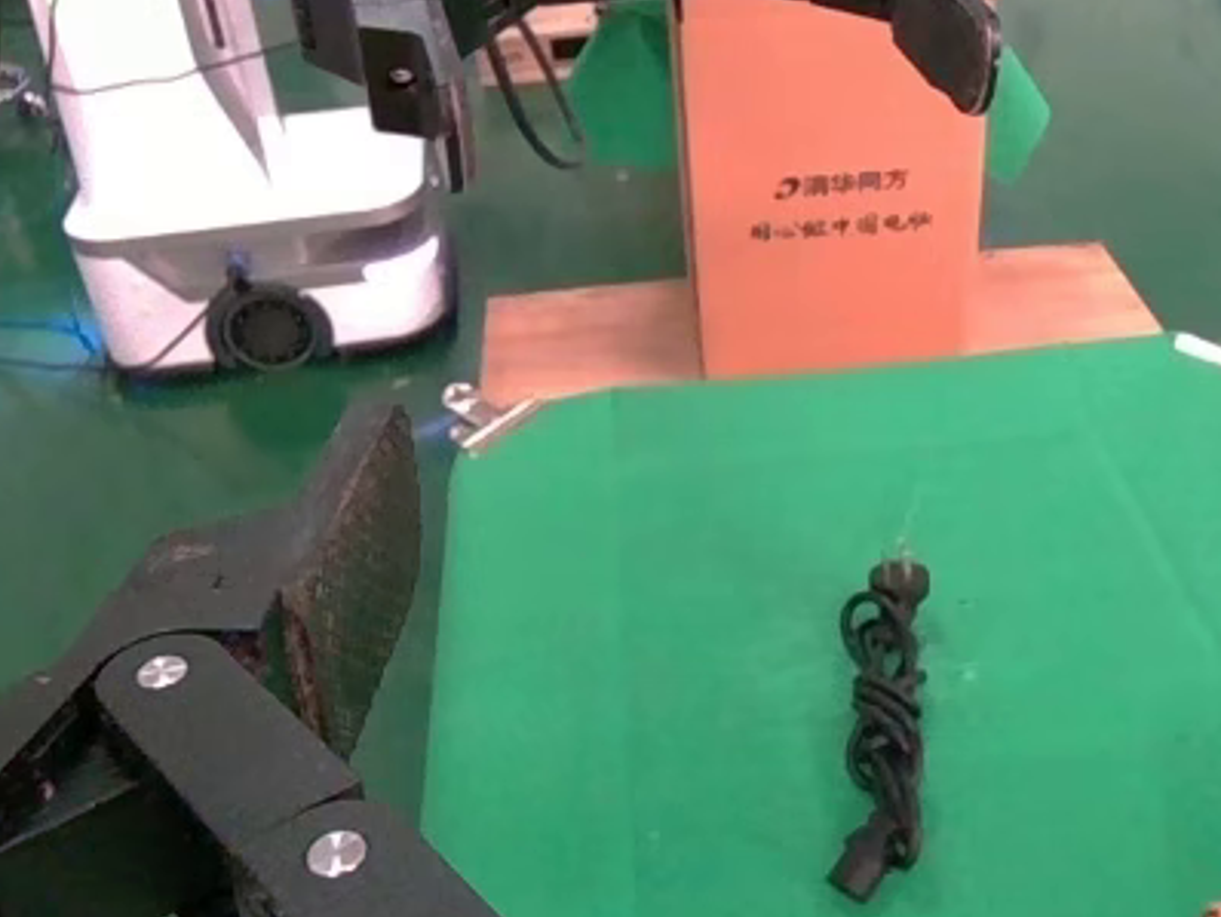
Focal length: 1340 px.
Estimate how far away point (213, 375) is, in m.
2.120
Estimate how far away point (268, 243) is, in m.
1.954
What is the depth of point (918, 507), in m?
0.870
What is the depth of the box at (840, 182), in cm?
158.5
